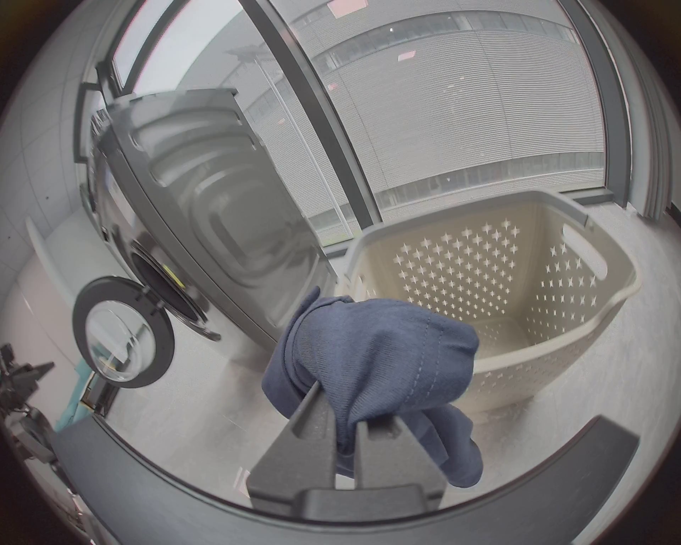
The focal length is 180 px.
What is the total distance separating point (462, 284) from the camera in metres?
0.36

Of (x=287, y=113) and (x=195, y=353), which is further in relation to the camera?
(x=195, y=353)

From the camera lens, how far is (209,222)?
29.9 centimetres

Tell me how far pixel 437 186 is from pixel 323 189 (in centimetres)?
55.3

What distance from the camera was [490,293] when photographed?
0.35 metres

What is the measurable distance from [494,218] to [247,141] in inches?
23.54

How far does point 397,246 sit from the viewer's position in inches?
13.46

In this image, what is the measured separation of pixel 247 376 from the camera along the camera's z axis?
653 mm

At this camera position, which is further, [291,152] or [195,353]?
[195,353]

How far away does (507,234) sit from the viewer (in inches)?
10.61

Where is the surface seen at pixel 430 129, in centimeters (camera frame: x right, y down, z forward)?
(37.4, -59.4, 60.6)

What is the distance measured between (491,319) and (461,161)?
68.0 centimetres

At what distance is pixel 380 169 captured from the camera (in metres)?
0.78

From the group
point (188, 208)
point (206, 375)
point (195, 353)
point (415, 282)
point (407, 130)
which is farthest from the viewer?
point (195, 353)

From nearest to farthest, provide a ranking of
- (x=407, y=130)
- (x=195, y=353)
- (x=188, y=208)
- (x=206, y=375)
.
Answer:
1. (x=188, y=208)
2. (x=407, y=130)
3. (x=206, y=375)
4. (x=195, y=353)

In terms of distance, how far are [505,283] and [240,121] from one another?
772 millimetres

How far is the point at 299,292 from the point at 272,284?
9.8 cm

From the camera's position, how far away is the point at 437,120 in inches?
22.54

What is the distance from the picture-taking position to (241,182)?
372mm

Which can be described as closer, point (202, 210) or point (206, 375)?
point (202, 210)

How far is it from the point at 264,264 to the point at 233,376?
0.64m

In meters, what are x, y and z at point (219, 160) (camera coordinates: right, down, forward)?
(-0.269, -0.243, 0.320)

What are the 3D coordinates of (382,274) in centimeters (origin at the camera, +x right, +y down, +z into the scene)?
(8.5, 0.8, 36.9)
